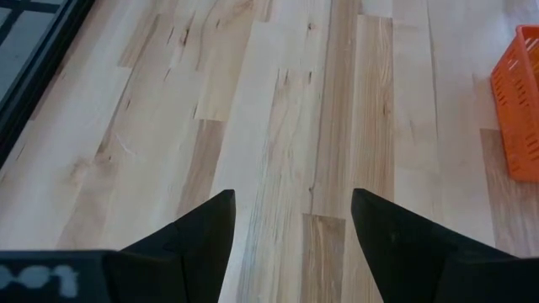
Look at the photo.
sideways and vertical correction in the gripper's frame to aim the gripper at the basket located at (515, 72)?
You'd move 22.6 centimetres right and 4.0 centimetres up.
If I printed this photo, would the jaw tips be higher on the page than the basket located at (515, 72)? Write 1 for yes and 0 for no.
0.
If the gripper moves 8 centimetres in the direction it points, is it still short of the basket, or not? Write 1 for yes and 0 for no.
1
